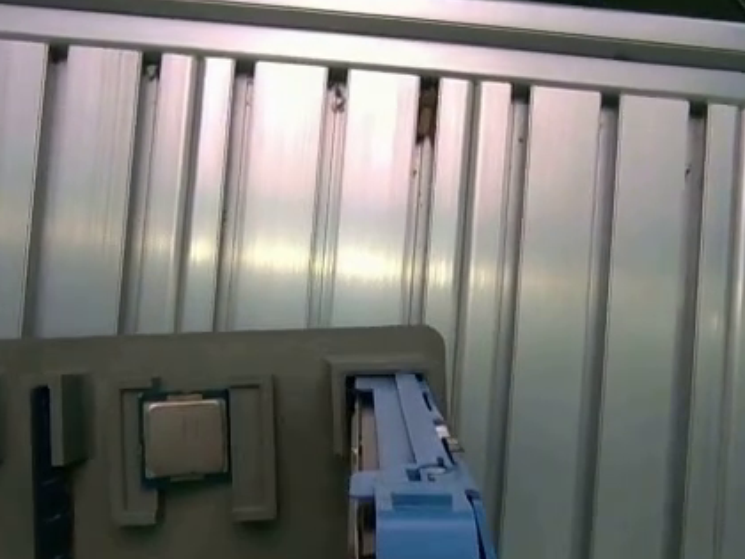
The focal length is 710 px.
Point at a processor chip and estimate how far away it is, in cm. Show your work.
Position in the image: (185, 435)
Edge pixels: (142, 439), (225, 436)
Apparent span = sqrt((225 - 142)^2 + (439 - 436)^2) = 83 px
True span ≈ 3.2 cm
Distance = focal length * true span / apparent span = 710 * 3.2 / 83 = 27.4 cm
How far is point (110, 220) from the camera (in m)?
0.30
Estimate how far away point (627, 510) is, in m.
0.30
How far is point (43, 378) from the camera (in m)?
0.27
